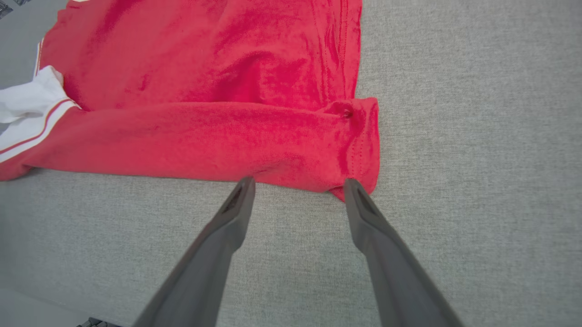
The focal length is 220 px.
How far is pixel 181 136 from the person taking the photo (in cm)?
18.4

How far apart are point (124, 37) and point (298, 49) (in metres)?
0.21

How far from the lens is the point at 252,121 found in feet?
0.55

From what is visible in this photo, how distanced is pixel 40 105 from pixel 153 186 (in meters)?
0.17

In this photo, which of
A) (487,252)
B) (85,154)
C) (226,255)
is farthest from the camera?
(85,154)

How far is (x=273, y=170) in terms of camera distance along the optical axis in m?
0.17

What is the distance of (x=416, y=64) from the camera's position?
0.16 m

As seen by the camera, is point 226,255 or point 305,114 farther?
point 305,114

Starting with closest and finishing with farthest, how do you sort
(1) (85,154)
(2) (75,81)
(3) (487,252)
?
1. (3) (487,252)
2. (1) (85,154)
3. (2) (75,81)

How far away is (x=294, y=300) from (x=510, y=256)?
14.0 cm

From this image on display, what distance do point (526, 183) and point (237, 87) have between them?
0.21m

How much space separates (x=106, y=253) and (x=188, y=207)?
0.10m

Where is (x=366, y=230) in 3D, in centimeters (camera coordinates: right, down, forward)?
(2.7, 2.4, 7.7)

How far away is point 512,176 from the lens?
5.33 inches

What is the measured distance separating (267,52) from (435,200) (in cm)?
16.1

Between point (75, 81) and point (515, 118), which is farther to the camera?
point (75, 81)

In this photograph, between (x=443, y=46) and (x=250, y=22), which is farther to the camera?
(x=250, y=22)

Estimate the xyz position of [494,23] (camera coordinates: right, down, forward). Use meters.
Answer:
(0.154, -0.104, 0.159)

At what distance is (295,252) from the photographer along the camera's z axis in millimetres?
161

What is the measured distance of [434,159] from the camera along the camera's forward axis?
147 millimetres

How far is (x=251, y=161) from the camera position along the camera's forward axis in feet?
0.54

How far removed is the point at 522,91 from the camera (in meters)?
0.14

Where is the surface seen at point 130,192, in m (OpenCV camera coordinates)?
(-0.145, 0.028, 0.201)
